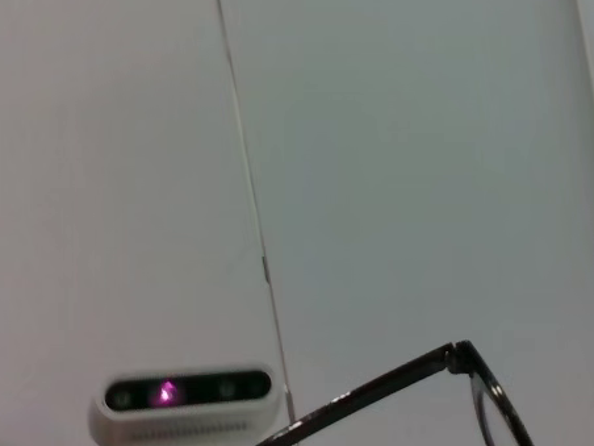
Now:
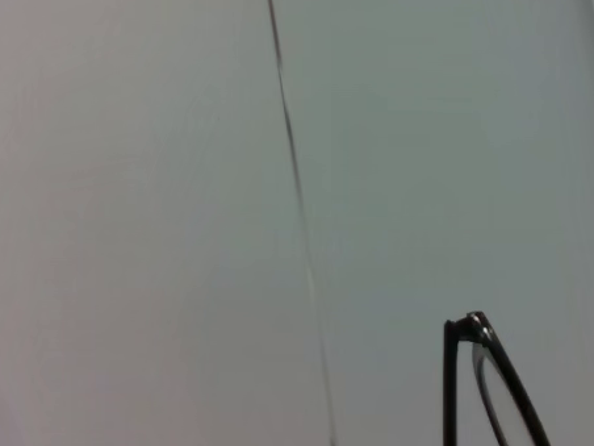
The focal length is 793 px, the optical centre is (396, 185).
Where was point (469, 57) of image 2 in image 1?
out of view
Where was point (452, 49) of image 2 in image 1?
out of view
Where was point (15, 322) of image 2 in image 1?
out of view
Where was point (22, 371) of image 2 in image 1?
out of view
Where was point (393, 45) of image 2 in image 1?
out of view
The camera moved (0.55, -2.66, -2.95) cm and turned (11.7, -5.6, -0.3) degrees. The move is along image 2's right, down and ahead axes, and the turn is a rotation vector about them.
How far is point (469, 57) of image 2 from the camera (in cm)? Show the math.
Same point in image 1: out of view, so can't triangulate
Depth by eye: about 84.4 cm
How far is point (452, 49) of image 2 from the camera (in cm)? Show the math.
Same point in image 1: out of view, so can't triangulate
Depth by eye: about 84.3 cm
